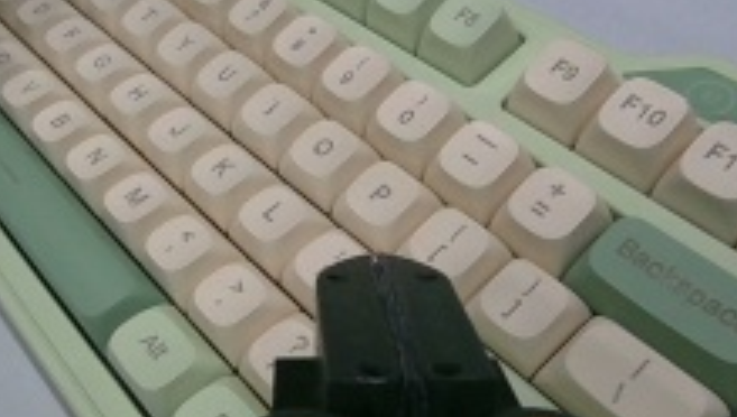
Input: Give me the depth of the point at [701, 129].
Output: It's 15.6 cm away.
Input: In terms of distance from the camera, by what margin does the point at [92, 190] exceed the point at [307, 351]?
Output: 3.4 cm, approximately.
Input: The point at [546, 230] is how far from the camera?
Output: It's about 14.2 cm away.
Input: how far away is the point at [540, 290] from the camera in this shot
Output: The point at [540, 290] sits about 13.6 cm away.
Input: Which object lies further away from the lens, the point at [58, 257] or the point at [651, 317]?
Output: The point at [58, 257] is the more distant one.
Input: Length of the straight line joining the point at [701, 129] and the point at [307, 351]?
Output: About 9.2 cm.
